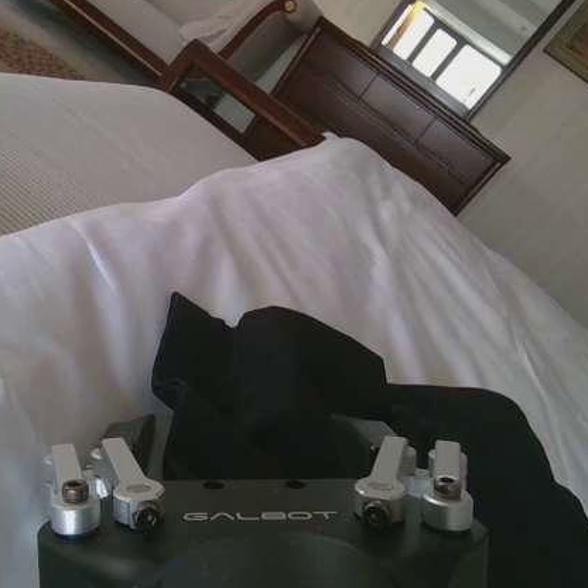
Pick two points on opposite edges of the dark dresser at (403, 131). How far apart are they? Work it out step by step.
True size ≈ 114.5 cm
Endpoints: (297, 55), (481, 187)
Size in pixels = sqrt((481 - 297)^2 + (187 - 55)^2) = 226 px
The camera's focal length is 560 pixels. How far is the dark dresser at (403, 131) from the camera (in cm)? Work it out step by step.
Distance from the camera = focal length * true size / size in pixels = 560 * 114.5 / 226 = 283.7 cm
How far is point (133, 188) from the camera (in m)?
0.846
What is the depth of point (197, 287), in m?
0.292
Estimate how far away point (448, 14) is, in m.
2.966
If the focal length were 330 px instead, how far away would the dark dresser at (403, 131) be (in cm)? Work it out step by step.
Distance from the camera = focal length * true size / size in pixels = 330 * 114.5 / 226 = 167.2 cm
